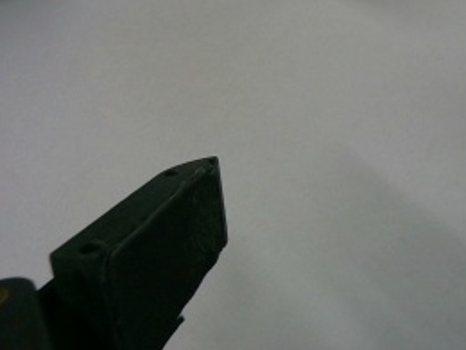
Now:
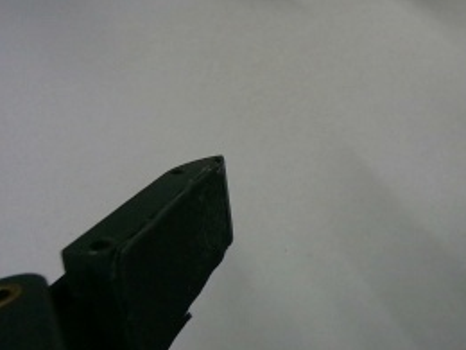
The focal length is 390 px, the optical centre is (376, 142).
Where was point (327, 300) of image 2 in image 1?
[262, 279]
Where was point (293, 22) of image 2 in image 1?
[223, 26]
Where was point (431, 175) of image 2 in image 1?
[358, 146]
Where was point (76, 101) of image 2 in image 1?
[18, 131]
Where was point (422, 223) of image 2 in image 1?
[351, 193]
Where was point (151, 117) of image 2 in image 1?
[91, 135]
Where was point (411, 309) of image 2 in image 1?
[343, 275]
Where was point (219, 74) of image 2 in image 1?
[155, 85]
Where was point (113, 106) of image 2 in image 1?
[54, 130]
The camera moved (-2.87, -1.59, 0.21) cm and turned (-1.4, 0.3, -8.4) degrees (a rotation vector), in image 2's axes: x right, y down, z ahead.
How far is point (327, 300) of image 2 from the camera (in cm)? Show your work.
In image 1: (262, 279)
Lens distortion: small
With the camera's turn undone = (262, 279) rotated by (1.4, -0.3, 8.4) degrees = (243, 251)
Shift in x = 243 - 327 = -84 px
Pixels from centre = 243 - 376 = -133 px
Depth = (focal length * move right - pixels from centre * move ahead) / shift = (390 * (-2.87) - (-133) * 0.21) / (-84) = (-1119.3 - (-27.93)) / (-84) = -1091.37 / (-84) = 13.0 cm
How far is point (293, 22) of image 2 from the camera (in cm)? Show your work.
In image 1: (223, 26)
Lens distortion: small
With the camera's turn undone = (223, 26) rotated by (1.4, -0.3, 8.4) degrees = (239, -6)
Shift in x = 239 - 293 = -54 px
Pixels from centre = 239 - 376 = -137 px
Depth = (focal length * move right - pixels from centre * move ahead) / shift = (390 * (-2.87) - (-137) * 0.21) / (-54) = (-1119.3 - (-28.77)) / (-54) = -1090.53 / (-54) = 20.2 cm
